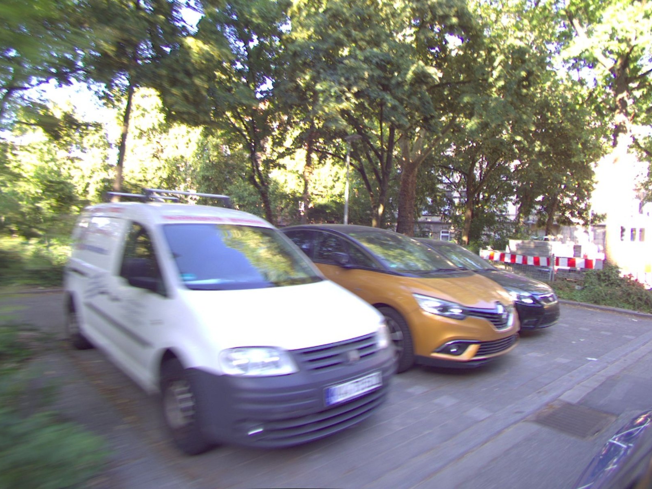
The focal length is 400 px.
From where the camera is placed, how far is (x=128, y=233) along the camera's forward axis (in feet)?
12.6

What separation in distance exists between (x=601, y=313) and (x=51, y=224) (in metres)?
10.1

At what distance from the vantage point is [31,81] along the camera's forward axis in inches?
79.0

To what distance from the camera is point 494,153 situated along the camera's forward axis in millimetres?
21530

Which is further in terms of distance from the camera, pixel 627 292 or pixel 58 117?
pixel 627 292

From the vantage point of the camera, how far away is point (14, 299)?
23.6ft

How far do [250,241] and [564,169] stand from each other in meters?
23.6

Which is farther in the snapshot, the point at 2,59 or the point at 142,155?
the point at 142,155

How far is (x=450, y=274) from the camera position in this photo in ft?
15.9

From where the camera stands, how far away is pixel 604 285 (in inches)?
396

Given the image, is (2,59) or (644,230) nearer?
(2,59)

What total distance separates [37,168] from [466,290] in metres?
36.2

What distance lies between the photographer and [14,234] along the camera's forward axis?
9990 millimetres

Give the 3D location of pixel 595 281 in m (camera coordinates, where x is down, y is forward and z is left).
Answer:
(0.88, 10.57, -6.64)

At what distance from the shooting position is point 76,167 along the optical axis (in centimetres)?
4553

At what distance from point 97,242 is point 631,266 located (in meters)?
12.4

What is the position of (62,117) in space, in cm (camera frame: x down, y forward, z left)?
(-59, 185, 127)

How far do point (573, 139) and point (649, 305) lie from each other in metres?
12.7

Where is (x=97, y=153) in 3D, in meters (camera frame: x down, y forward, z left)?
(-9.53, 41.96, 24.84)

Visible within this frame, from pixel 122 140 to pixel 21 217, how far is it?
3416 mm

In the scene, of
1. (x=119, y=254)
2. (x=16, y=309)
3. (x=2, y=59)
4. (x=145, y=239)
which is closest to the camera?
(x=2, y=59)

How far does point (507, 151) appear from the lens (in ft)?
70.5

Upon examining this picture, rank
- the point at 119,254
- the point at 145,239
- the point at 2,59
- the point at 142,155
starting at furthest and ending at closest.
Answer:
1. the point at 142,155
2. the point at 119,254
3. the point at 145,239
4. the point at 2,59
